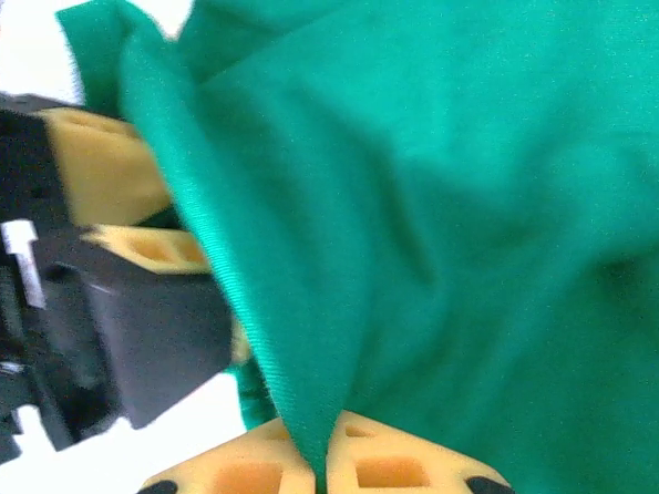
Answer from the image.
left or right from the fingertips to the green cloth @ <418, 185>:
Right
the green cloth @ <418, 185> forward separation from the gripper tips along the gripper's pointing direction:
10.3 cm
